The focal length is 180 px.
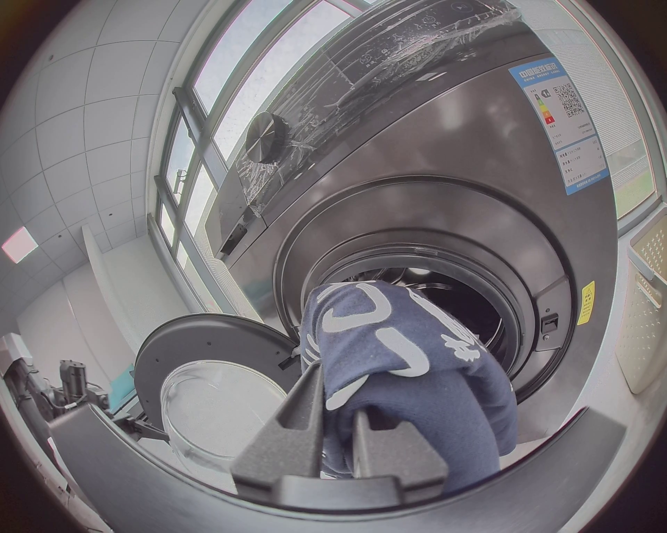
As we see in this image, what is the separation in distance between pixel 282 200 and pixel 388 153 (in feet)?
0.43

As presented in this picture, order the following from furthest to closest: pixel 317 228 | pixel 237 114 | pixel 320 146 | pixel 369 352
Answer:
1. pixel 237 114
2. pixel 317 228
3. pixel 320 146
4. pixel 369 352

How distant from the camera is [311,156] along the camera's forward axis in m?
0.16

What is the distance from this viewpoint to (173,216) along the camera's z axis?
205.0 cm

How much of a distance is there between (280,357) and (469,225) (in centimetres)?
34.6

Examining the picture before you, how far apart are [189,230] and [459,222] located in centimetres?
299.7

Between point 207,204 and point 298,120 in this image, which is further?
point 207,204

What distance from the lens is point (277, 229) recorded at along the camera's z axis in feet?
0.77

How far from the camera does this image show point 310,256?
0.24 m

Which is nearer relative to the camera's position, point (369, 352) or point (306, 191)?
point (369, 352)

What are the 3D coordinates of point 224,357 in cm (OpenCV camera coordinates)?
(-20.0, 16.9, 27.6)

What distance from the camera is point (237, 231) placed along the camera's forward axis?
0.27m

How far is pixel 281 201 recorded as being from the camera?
207 mm

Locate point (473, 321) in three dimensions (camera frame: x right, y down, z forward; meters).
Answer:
(0.265, 0.108, 0.286)

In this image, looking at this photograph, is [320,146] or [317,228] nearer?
[320,146]

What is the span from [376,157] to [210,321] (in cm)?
35.2

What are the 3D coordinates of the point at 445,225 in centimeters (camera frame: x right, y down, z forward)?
(10.0, -3.7, 14.6)

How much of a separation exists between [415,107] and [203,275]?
284.9cm

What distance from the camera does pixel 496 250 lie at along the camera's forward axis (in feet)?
0.43

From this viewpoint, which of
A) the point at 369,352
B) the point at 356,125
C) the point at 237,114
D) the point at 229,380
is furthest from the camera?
the point at 237,114

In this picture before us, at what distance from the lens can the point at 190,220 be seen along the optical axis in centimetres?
195.6

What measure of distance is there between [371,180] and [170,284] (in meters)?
4.25

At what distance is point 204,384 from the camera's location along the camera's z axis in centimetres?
24.9
